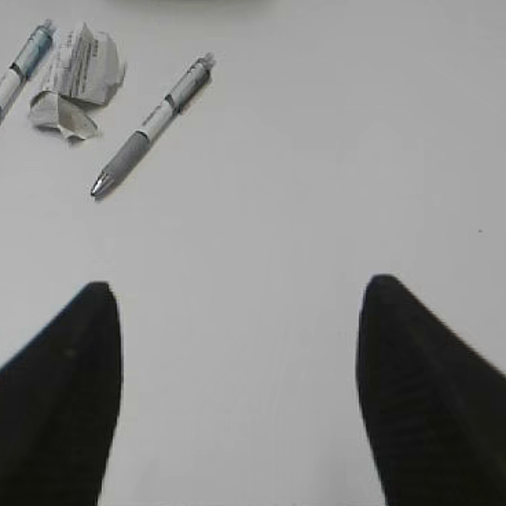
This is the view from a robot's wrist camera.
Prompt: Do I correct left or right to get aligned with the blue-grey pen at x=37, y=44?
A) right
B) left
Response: B) left

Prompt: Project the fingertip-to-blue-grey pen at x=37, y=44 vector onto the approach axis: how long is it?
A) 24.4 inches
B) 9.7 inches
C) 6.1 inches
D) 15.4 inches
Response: D) 15.4 inches

